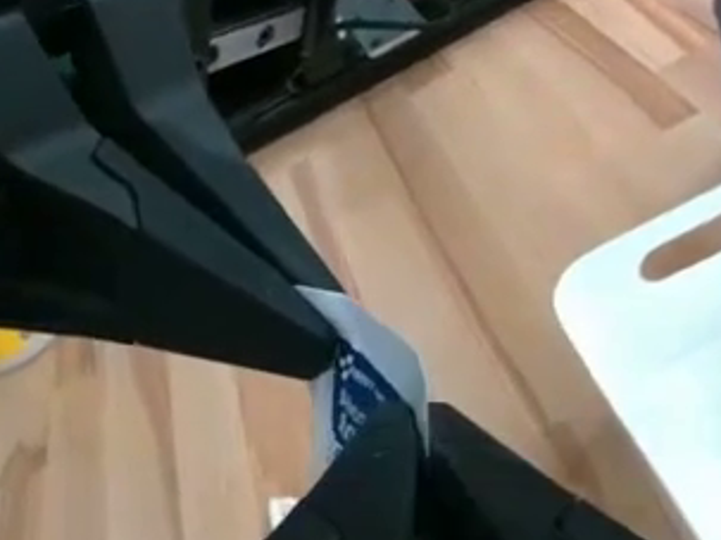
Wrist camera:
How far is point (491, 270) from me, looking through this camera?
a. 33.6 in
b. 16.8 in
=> b
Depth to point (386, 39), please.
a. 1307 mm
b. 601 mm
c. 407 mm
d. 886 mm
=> b
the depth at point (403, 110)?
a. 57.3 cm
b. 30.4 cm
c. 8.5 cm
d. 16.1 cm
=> a
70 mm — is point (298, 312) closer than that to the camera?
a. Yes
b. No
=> b
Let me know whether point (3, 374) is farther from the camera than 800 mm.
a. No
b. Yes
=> a
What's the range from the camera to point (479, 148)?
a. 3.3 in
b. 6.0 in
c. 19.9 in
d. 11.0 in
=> c
